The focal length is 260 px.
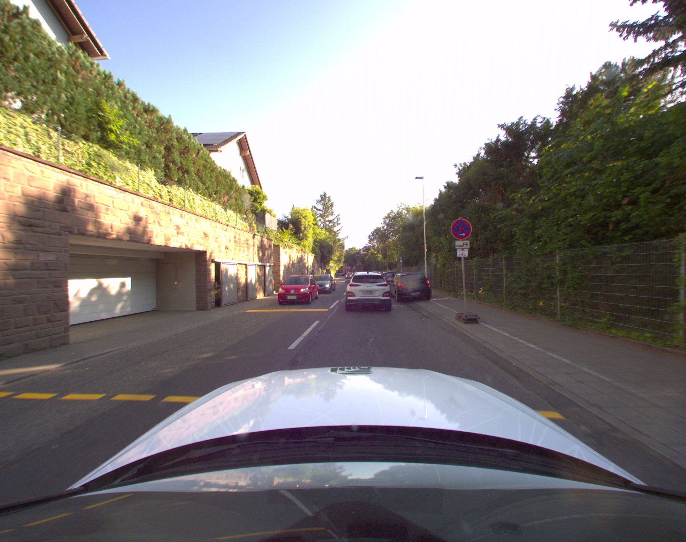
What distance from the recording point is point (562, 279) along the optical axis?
22.1ft

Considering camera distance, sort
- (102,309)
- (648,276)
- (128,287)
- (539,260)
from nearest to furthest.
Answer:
(648,276) < (539,260) < (102,309) < (128,287)

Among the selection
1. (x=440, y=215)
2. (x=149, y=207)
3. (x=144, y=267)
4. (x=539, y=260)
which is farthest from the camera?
(x=440, y=215)

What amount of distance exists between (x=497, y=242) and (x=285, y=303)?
9754 millimetres

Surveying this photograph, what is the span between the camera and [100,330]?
23.3ft

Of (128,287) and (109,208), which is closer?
(109,208)

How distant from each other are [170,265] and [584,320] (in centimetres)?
1422

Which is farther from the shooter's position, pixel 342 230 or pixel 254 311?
pixel 342 230

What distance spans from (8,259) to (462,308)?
1173 cm

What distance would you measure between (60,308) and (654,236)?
12.4 meters

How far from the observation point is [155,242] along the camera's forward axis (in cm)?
819

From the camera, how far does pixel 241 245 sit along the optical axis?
13832mm

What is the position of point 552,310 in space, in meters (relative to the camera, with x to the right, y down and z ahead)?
(5.68, 1.13, 7.11)

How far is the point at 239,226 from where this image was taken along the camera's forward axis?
13827mm

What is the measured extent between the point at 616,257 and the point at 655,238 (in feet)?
2.63

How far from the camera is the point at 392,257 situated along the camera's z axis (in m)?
44.6

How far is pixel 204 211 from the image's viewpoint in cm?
1223

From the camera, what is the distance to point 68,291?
575 centimetres

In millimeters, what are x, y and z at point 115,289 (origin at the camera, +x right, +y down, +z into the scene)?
(-8448, 703, 9342)

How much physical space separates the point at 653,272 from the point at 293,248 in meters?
20.9

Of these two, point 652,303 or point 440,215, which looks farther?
point 440,215

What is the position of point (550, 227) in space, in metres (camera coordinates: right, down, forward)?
(5.65, -1.15, 7.15)

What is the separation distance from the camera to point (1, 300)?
4.68 meters
